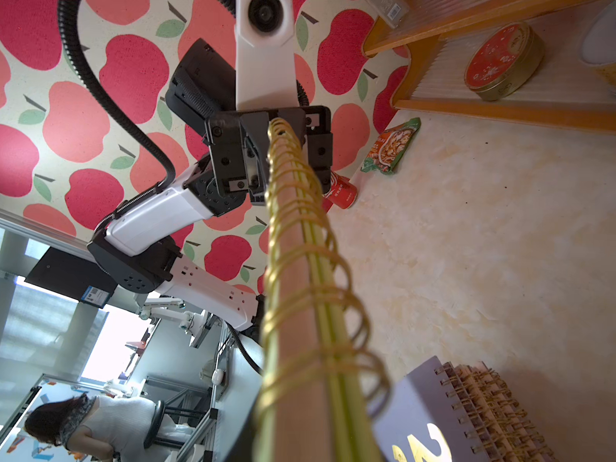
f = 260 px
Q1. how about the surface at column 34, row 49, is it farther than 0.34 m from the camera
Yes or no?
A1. yes

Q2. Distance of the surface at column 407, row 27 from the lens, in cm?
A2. 47.0 cm

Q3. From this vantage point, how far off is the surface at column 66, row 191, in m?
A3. 0.703 m

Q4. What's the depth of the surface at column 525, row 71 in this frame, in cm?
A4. 38.5 cm

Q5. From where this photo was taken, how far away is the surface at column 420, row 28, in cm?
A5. 41.0 cm

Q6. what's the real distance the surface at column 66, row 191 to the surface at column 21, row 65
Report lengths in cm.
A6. 28.7 cm

